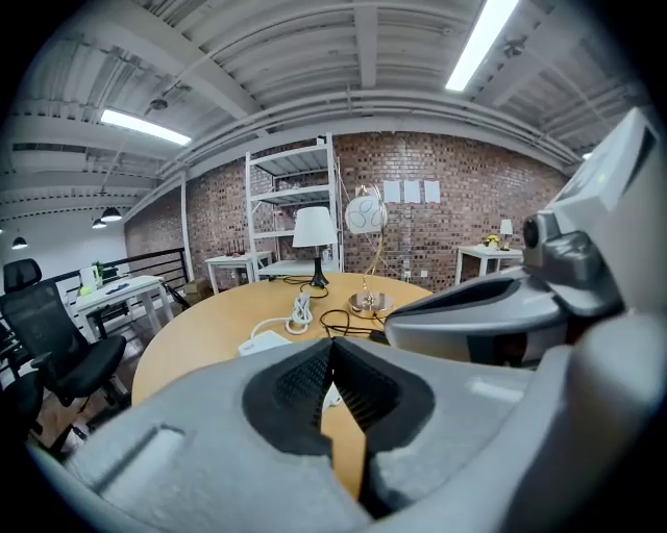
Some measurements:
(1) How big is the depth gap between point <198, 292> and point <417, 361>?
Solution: ~216.3 cm.
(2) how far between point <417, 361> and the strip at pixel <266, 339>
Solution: ~33.5 cm.
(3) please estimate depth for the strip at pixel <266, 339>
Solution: ~31.0 cm.
